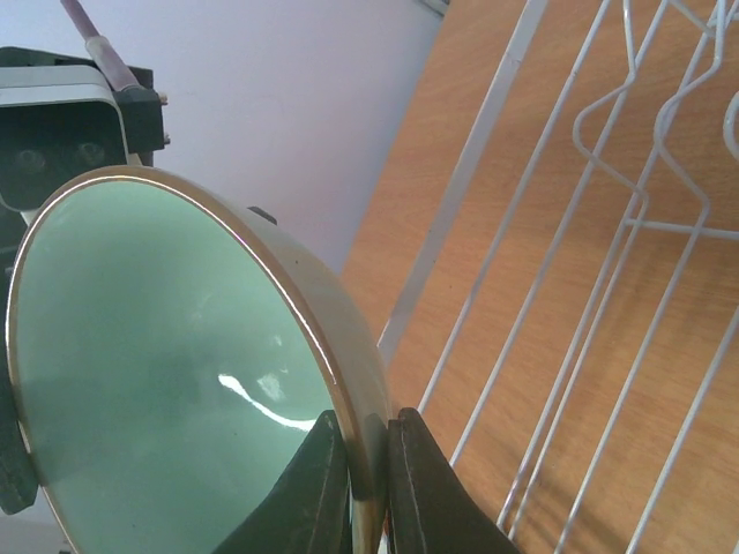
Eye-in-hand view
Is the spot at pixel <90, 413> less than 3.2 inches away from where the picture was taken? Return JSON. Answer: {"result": false}
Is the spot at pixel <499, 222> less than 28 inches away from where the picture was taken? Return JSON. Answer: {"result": true}
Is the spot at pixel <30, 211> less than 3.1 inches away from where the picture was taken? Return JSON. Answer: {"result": false}
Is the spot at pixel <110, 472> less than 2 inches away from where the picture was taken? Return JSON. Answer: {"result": false}
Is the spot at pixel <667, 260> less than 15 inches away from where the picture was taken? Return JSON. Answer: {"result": true}
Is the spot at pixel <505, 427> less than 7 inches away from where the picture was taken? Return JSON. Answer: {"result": false}
